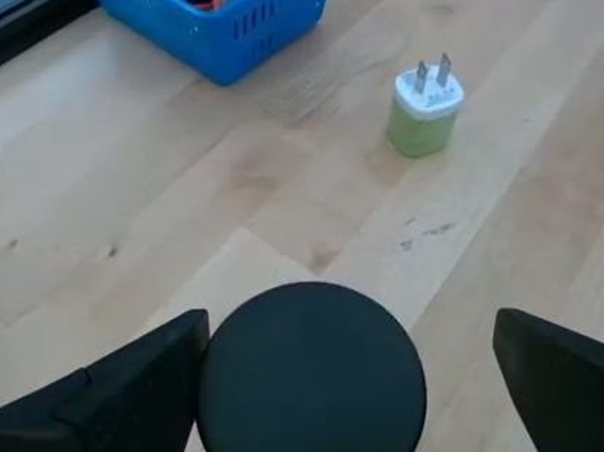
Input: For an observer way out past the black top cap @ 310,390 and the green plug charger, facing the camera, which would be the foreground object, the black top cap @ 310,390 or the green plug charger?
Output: the green plug charger
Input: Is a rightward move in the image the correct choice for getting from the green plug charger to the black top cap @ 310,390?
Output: no
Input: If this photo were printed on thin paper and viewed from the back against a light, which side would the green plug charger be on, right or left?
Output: left
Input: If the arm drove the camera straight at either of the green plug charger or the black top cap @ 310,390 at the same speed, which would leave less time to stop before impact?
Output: the black top cap
